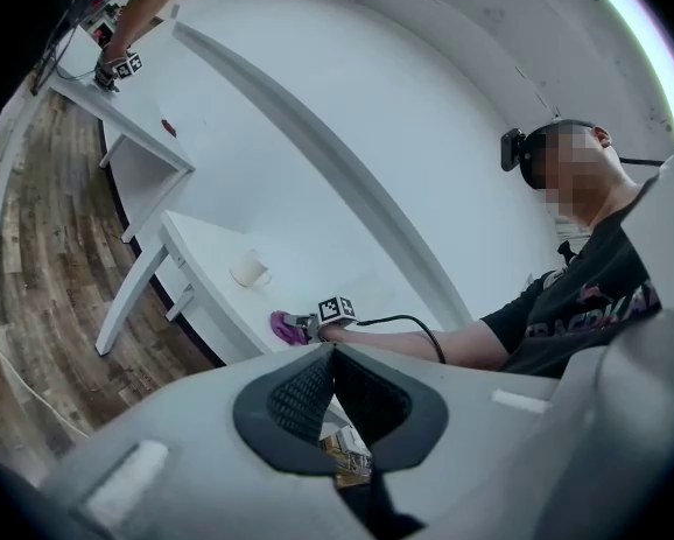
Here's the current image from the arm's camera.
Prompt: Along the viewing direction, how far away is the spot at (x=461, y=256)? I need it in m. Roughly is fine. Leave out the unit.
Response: 0.93

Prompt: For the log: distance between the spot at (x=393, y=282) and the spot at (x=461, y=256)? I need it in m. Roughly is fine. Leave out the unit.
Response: 0.44

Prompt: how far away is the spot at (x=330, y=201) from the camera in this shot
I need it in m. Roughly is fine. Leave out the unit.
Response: 0.96

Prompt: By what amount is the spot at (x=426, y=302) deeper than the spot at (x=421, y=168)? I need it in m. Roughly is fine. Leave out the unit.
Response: 0.19

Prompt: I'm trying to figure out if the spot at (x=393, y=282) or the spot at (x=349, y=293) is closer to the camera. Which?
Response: spot at (x=349, y=293)

